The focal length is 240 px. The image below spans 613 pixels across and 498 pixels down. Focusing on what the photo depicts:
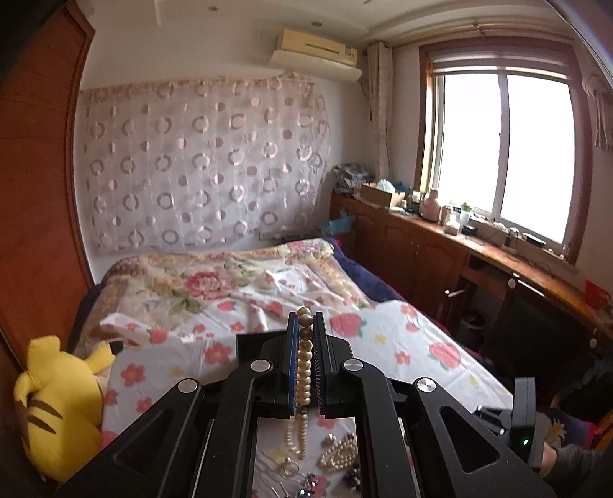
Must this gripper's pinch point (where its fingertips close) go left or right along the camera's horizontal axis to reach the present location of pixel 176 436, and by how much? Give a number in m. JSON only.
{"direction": "left", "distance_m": 0.032}

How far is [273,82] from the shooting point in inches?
64.12

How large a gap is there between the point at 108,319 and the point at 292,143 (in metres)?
1.940

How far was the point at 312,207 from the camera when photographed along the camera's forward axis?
2288 millimetres

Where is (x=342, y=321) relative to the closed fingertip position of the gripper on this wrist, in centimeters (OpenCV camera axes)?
(7.8, 9.6, 36.4)

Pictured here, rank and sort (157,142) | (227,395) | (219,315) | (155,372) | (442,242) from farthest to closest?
(157,142), (442,242), (219,315), (155,372), (227,395)

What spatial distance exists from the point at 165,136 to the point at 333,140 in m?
1.556

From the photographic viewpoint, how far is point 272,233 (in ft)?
7.349

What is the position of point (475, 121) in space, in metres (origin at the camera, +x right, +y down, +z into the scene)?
(1.367, -1.126, 1.281)

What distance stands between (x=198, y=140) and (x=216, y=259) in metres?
1.070

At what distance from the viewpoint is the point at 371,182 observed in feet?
6.972

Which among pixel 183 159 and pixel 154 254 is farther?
pixel 183 159

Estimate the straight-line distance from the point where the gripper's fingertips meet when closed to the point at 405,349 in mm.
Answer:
377

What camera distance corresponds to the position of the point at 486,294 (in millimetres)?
1338

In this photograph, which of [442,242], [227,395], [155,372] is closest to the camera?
[227,395]

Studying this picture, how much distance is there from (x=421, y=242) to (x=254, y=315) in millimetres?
1197

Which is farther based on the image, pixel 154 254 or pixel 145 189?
pixel 145 189

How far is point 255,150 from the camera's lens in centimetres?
185.1

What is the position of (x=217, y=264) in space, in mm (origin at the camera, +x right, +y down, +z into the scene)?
(-506, 22, 1272)

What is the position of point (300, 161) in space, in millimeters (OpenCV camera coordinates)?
(-50, -920, 2046)

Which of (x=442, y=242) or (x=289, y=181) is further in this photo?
(x=289, y=181)

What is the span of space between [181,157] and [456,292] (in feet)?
6.976

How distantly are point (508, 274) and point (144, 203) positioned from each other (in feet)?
8.783

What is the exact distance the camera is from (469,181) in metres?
1.506

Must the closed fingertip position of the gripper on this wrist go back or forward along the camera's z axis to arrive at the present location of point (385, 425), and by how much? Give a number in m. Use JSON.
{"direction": "back", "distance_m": 0.083}

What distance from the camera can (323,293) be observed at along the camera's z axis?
1026 millimetres

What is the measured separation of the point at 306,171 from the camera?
2.106m
